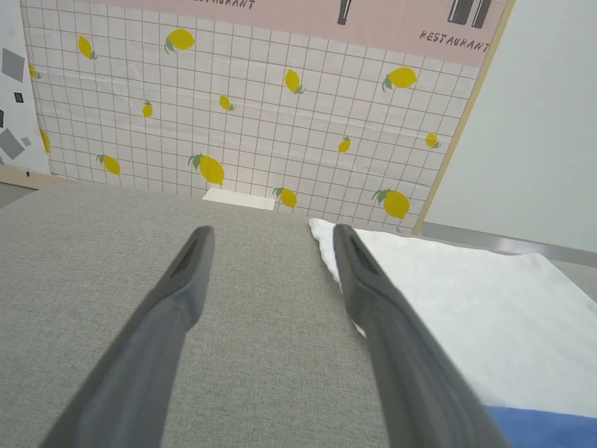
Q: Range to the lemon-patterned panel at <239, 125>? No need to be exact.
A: 86 cm.
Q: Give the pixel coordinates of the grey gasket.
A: I can't see the grey gasket here.
